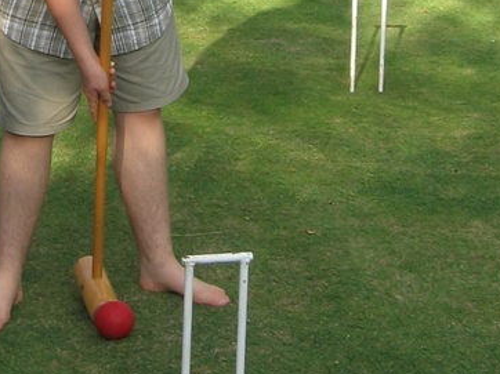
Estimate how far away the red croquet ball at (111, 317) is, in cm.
452.3
